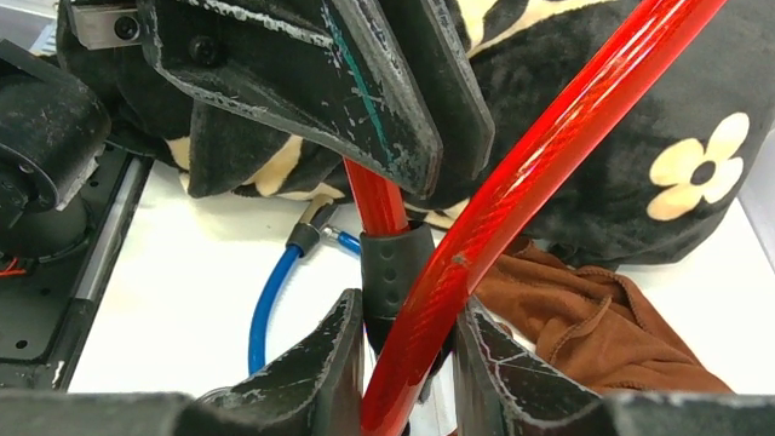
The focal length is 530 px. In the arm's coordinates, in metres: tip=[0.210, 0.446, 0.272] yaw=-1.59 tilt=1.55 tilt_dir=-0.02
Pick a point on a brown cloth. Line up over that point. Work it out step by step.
Brown cloth: at (595, 328)
Going straight down, the gripper lands at: (410, 299)
Offset right in the picture ≈ 0.238 m
Offset up in the picture ≈ 0.143 m (measured in the arm's xy plane; from this camera angle, the point appears below the landing spot)
Picture right, in the arm's axes = (cos(yaw), sin(yaw)) = (cos(-1.59), sin(-1.59)) = (-0.019, -1.000)
Picture up, in the arm's axes = (-sin(yaw), cos(yaw)) = (1.000, -0.019)
Move = offset right · picture right + offset up · picture up = 0.238 · (-0.019, -1.000) + 0.143 · (1.000, -0.019) = (0.138, -0.241) m
New position = tip + move = (0.210, 0.446) + (0.138, -0.241) = (0.348, 0.205) m
Length of the move = √(0.138² + (-0.241)²) = 0.278 m
Lined up before the move (within 0.02 m)? 0.278 ≥ 0.02, so no
